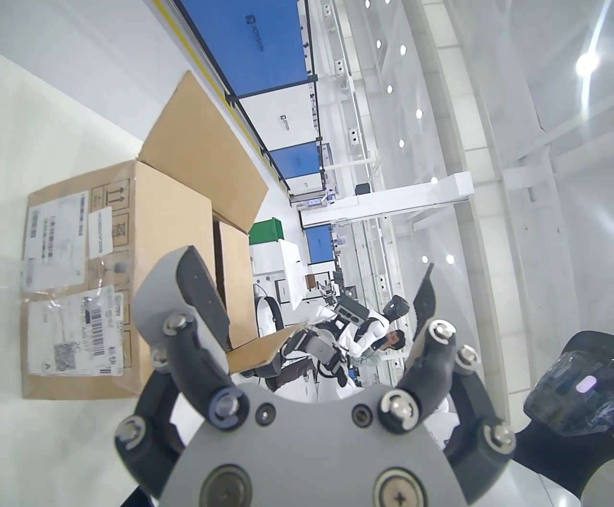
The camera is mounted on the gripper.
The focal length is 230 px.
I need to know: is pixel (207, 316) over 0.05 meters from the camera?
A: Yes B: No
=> A: Yes
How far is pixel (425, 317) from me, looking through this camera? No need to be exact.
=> 0.1 meters
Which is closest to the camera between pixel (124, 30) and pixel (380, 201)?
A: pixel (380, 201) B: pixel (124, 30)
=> B: pixel (124, 30)
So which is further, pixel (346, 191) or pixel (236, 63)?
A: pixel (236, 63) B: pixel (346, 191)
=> B: pixel (346, 191)
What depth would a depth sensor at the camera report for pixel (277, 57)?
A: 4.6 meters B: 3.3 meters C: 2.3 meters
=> C: 2.3 meters
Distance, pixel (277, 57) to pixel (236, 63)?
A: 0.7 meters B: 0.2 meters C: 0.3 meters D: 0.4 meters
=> D: 0.4 meters
